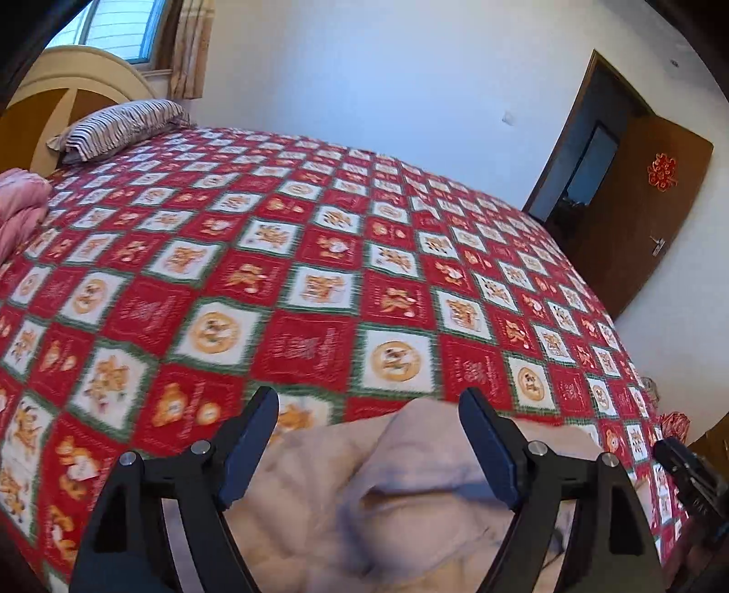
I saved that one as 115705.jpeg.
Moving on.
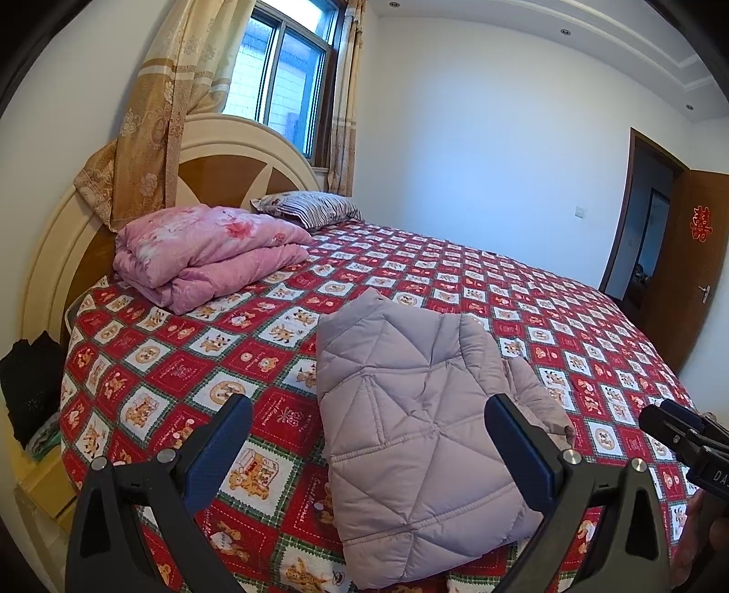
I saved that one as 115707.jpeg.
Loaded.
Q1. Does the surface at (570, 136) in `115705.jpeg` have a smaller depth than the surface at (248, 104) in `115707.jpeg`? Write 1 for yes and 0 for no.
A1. 0

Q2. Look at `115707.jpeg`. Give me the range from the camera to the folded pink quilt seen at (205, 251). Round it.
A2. around 55 cm

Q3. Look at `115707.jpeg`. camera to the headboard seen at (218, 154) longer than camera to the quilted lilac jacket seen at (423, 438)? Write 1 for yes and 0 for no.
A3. 1

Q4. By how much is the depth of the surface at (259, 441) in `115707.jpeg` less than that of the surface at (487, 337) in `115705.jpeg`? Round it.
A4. 6 cm

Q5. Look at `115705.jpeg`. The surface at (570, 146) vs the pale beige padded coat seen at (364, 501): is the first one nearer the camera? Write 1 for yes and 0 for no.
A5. 0

